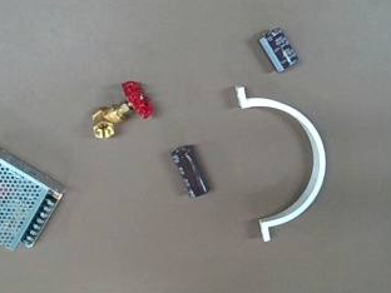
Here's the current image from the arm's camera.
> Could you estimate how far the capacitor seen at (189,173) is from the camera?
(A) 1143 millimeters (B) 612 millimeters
B
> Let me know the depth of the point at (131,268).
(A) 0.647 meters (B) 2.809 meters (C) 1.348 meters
A
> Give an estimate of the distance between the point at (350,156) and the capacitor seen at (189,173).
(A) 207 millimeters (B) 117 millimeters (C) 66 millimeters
A
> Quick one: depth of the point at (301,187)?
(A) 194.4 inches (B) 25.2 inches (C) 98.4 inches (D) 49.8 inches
B
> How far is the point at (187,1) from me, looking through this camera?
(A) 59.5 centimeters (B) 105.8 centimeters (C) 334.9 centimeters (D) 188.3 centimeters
A
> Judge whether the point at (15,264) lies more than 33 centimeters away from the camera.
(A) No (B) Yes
B
